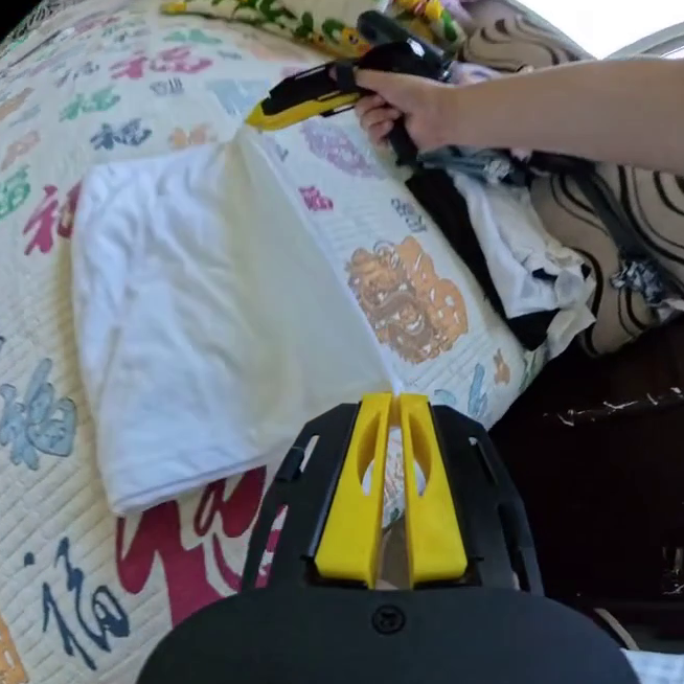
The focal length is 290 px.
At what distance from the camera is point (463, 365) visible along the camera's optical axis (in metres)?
0.323

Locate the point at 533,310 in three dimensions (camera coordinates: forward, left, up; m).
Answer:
(0.382, -0.285, 0.058)

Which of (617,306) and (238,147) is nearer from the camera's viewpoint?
(238,147)

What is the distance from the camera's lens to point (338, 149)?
386 mm

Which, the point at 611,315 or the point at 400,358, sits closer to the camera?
the point at 400,358

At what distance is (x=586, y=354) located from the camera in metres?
0.494

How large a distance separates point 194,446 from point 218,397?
37 millimetres

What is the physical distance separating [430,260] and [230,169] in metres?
0.263

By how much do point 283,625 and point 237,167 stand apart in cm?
36.5

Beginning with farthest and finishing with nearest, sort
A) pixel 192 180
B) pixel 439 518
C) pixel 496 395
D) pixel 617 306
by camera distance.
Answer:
pixel 617 306 > pixel 496 395 > pixel 192 180 > pixel 439 518

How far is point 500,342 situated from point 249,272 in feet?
1.104

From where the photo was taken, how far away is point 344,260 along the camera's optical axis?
11.83 inches

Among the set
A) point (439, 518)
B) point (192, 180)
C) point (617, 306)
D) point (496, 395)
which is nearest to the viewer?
point (439, 518)

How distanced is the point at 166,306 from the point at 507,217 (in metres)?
0.477

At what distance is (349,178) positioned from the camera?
36.6 centimetres

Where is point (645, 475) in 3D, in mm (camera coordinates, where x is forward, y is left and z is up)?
(233, -423, -173)

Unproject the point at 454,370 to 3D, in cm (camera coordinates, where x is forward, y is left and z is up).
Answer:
(31.2, -12.5, -3.0)

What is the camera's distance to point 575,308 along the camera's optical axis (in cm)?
43.5

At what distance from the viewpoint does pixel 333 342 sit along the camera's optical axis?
0.254 metres

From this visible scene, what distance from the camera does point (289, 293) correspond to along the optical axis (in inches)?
10.00

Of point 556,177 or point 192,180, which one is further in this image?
point 556,177

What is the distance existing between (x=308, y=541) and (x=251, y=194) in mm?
308

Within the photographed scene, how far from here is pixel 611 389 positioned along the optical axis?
0.346 meters
